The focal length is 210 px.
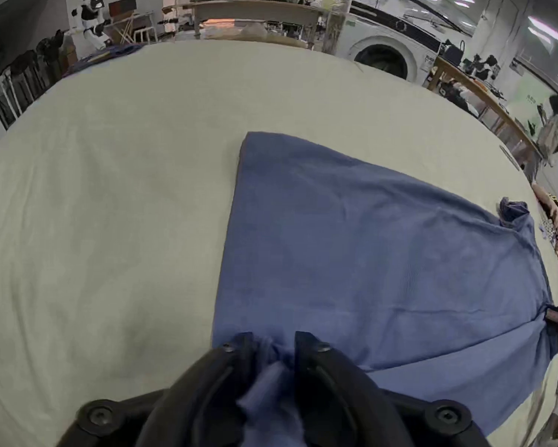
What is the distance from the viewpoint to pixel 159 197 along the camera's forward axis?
0.524 ft

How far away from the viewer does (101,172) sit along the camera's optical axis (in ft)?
0.535

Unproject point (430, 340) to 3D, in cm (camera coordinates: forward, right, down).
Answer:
(14.4, 14.3, 10.5)

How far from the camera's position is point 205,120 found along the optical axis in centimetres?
22.5

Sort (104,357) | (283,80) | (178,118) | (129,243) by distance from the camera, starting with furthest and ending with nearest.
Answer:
(283,80)
(178,118)
(129,243)
(104,357)

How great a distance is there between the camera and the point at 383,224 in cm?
18.3

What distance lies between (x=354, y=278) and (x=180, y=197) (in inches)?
6.13

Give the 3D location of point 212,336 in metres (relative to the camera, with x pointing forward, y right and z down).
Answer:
(0.115, -0.041, 0.070)

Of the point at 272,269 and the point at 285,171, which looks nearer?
the point at 272,269

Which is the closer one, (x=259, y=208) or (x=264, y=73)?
(x=259, y=208)

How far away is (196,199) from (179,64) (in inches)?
15.58

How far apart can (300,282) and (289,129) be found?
17.9cm

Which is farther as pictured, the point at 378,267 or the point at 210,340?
the point at 378,267

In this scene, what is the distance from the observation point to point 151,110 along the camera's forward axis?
22.7cm

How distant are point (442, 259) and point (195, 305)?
0.240 metres

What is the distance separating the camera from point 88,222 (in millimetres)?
134

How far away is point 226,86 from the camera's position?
0.287 meters

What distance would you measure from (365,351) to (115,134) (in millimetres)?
346

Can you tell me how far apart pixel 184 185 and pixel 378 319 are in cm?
19.7

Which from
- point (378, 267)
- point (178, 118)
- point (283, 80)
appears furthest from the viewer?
point (283, 80)

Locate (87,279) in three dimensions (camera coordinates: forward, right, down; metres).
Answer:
(0.112, -0.144, 0.039)

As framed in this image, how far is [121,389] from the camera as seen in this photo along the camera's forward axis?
0.081 m

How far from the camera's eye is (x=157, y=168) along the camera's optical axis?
0.175m
